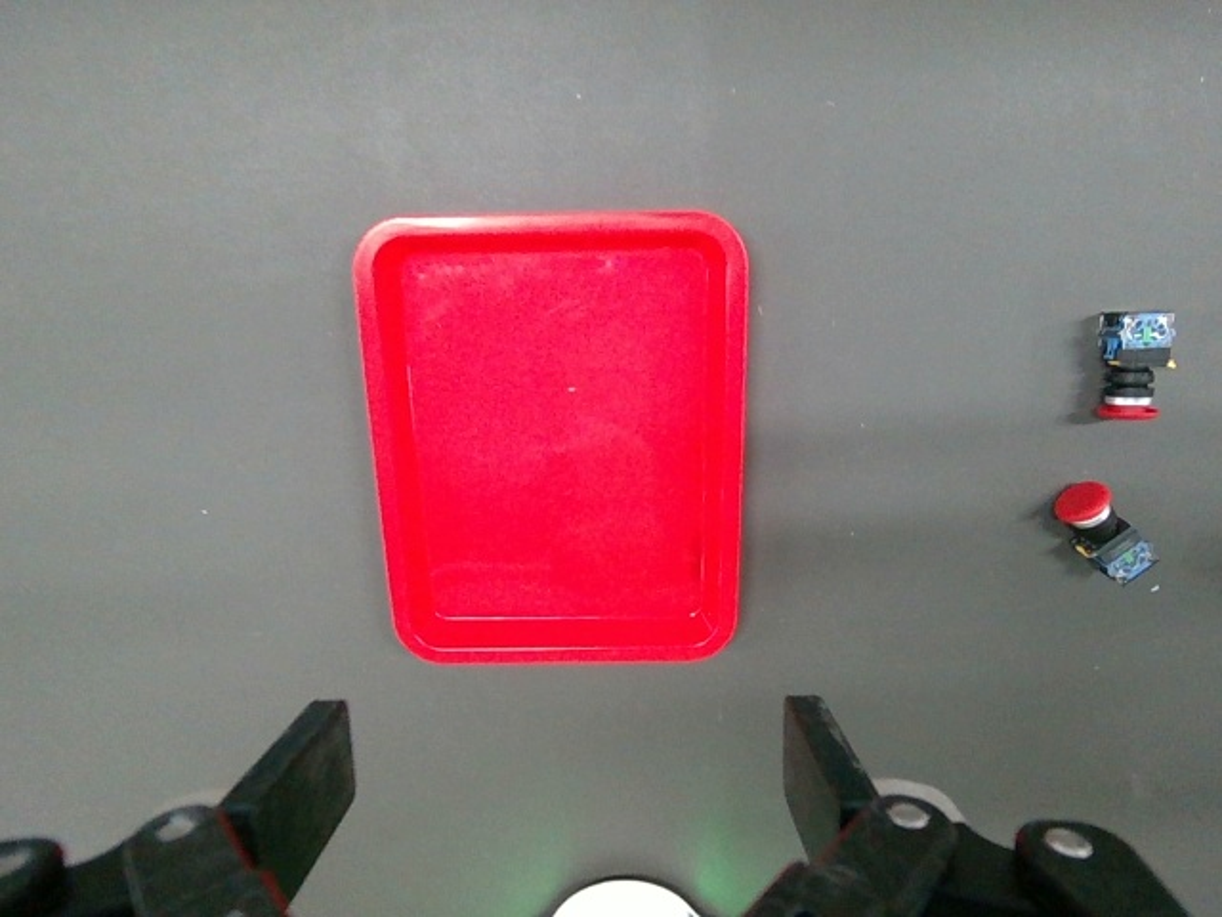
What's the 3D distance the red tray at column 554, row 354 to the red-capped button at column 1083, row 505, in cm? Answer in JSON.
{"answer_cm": 40.8}
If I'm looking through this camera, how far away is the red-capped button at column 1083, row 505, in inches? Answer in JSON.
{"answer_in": 21.5}
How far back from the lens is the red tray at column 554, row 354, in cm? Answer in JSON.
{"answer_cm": 53.8}
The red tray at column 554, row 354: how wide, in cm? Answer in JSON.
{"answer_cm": 26.6}
